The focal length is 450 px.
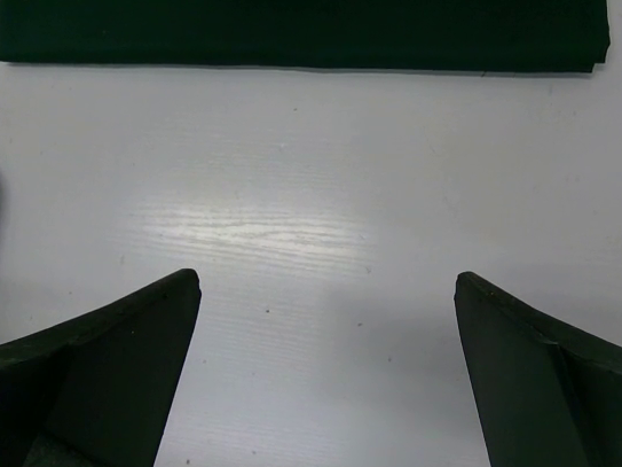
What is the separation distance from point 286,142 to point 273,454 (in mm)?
220

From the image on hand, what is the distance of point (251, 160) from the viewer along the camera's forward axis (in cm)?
33.2

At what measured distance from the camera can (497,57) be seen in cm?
29.4

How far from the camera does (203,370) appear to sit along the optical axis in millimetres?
329

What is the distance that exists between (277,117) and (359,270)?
12.6 centimetres

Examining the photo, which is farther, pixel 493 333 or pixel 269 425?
pixel 269 425

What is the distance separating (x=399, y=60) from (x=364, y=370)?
216mm

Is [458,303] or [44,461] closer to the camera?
[44,461]

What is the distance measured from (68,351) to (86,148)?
1.026ft

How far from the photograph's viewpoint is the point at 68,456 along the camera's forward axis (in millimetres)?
87

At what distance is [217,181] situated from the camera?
1.103ft

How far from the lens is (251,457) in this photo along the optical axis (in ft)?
1.044

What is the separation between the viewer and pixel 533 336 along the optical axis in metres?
0.085

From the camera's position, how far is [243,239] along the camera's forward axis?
0.329 m

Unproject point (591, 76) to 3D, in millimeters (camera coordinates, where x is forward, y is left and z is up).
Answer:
(292, -193, 108)

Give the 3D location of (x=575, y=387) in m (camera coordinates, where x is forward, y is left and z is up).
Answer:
(0.066, -0.041, -0.024)

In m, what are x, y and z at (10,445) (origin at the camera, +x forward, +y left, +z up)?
(0.073, 0.047, -0.033)

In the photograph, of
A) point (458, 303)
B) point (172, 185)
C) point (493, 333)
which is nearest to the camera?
point (493, 333)

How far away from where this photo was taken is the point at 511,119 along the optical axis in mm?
300

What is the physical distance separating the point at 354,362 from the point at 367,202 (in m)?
0.110

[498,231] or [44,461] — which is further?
[498,231]

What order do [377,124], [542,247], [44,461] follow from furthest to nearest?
[377,124] > [542,247] > [44,461]

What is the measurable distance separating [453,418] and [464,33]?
0.857 feet
